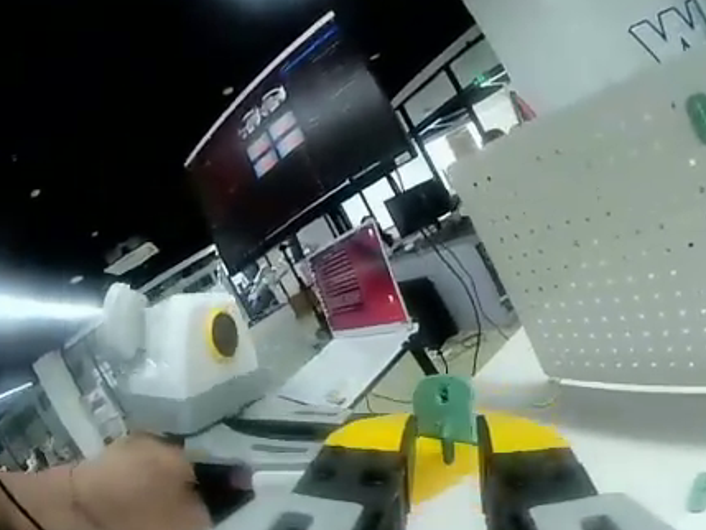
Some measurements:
Which is at a greater distance from the camera, the surface at (x=229, y=328) or the laptop @ (x=362, y=316)?
the laptop @ (x=362, y=316)

Which has more distance from the camera: the surface at (x=290, y=311) or the dark screen @ (x=288, y=152)?
the surface at (x=290, y=311)

Does the camera see the surface at (x=438, y=61) from a shorter distance than the surface at (x=361, y=61)?
no

How far from the camera would you say the surface at (x=693, y=483) is?
about 15.9 cm

Would you say the surface at (x=687, y=193) or the surface at (x=376, y=446) is farther from the camera?
the surface at (x=687, y=193)

Work out how far the laptop @ (x=362, y=316) is from the dark screen @ (x=288, y=152).
about 42.2 cm

